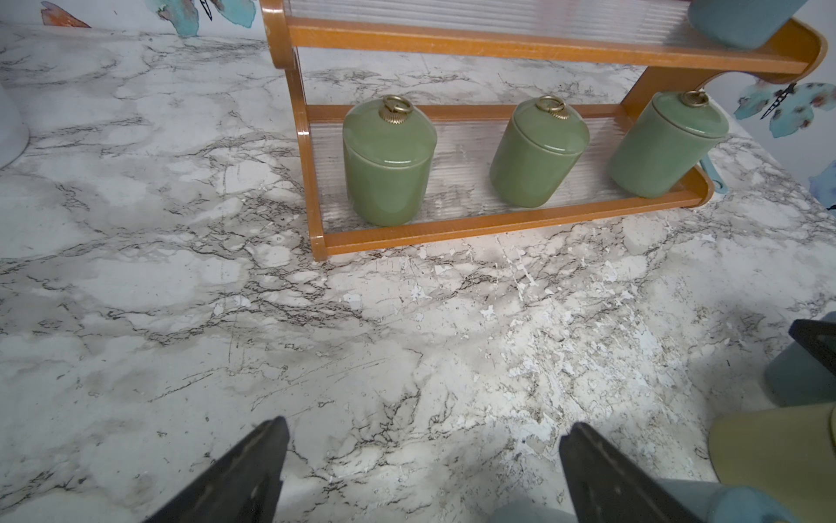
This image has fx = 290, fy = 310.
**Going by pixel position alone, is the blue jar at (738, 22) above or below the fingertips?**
above

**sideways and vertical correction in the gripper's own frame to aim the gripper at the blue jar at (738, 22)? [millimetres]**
right: 276, then up: 150

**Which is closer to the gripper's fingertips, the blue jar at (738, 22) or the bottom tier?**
bottom tier

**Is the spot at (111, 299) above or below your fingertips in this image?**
above

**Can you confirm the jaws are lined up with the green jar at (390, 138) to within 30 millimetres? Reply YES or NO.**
NO

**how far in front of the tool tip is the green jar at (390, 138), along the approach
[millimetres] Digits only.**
169

